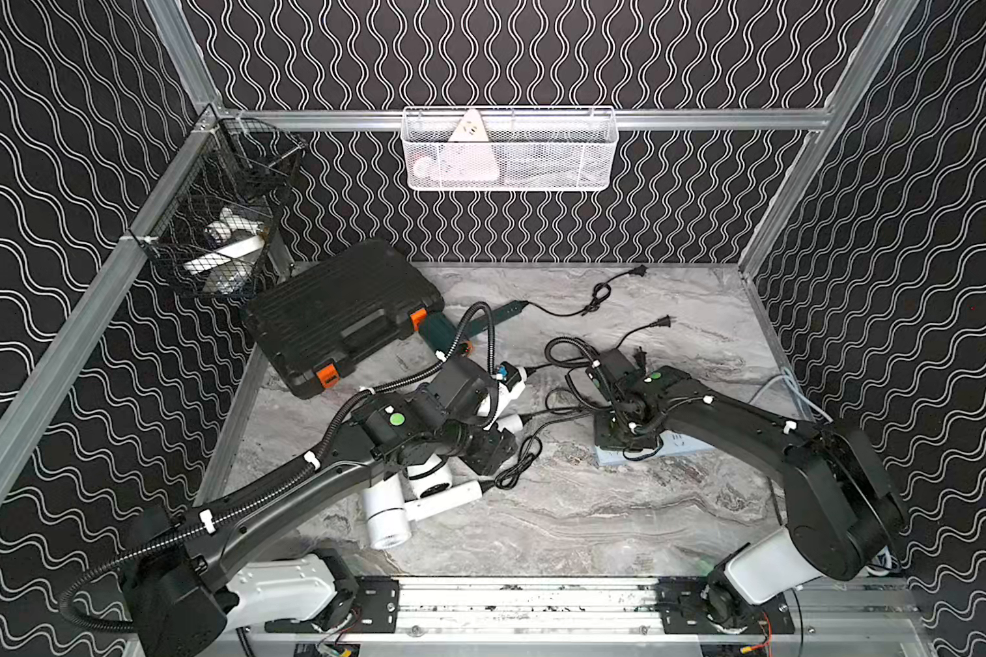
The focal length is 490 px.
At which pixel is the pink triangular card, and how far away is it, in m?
(469, 155), 0.874 m
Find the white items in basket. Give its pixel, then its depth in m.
(238, 242), 0.777 m
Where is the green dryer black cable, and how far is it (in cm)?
(601, 292), 117.4 cm
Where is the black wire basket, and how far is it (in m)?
(211, 234), 0.854 m
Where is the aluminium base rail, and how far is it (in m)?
(439, 609), 0.768 m
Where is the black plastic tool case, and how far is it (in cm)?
(315, 323), 102.4 cm
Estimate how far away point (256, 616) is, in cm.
54.0
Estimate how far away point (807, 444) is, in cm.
48.2
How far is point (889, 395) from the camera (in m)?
0.809
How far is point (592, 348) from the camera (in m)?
1.045
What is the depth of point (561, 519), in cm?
84.7
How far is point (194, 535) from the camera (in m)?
0.415
